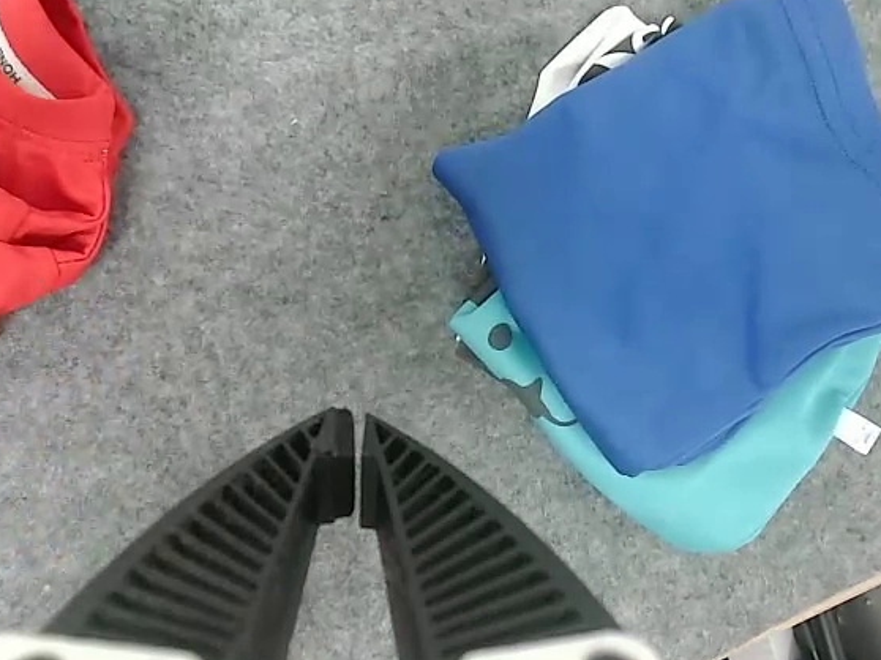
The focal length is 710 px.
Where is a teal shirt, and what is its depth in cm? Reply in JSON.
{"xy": [717, 490], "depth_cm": 26.5}
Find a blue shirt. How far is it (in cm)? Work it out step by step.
Position in the image: (686, 237)
Endpoints: (627, 64), (790, 373)
Apparent size = √((790 − 627)² + (373 − 64)²) = 349 px
Actual size ≈ 12.9 cm
Depth = focal length × actual size / apparent size = 710 × 12.9 / 349 = 26.2 cm
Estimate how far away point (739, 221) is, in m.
0.267
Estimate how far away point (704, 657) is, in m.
0.322
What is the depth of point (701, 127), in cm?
27.2
